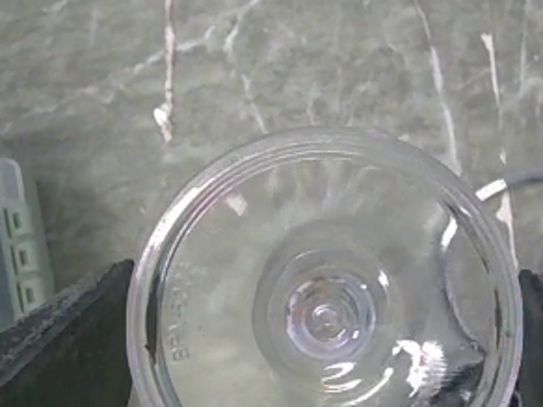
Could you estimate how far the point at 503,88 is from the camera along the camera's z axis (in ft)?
1.775

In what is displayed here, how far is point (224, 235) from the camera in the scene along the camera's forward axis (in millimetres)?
143

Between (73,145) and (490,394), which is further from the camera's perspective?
(73,145)

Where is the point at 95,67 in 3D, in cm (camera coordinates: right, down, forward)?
(-11.8, -9.3, 56.6)

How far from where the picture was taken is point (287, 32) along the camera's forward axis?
0.560 m

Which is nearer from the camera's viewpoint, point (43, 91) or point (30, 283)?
point (30, 283)

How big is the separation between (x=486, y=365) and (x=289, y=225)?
4.2 cm

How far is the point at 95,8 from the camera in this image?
1.882 ft

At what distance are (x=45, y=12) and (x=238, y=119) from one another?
0.156 meters

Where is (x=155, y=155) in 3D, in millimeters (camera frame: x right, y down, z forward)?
(-76, -33, 552)

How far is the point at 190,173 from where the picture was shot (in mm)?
548

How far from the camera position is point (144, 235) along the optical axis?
1.781 ft

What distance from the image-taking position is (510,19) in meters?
0.549

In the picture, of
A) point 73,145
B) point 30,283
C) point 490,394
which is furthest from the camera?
point 73,145

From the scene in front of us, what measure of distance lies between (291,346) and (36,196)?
15.27 inches

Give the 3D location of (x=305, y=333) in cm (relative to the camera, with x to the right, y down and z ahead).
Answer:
(0.6, 2.3, 14.3)

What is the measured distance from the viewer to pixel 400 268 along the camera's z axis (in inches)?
5.53

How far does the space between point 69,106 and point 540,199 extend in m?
0.325

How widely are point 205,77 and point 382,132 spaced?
0.417 feet

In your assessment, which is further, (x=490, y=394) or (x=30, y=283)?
(x=30, y=283)

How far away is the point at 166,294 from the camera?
0.143 metres

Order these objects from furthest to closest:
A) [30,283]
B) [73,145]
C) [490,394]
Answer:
[73,145] → [30,283] → [490,394]

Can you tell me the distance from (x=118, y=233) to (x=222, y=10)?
0.169 metres
